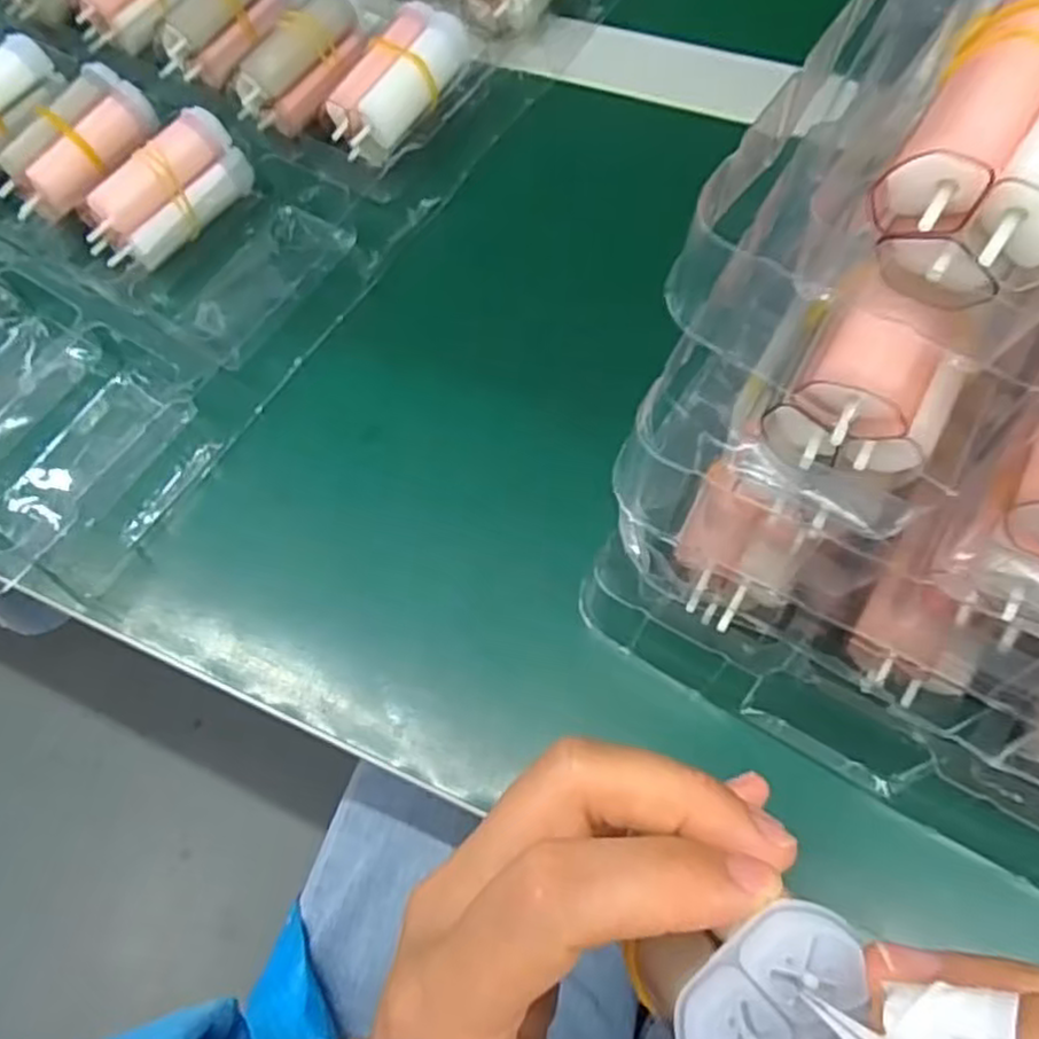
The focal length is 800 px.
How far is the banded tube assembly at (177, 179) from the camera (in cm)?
31.9
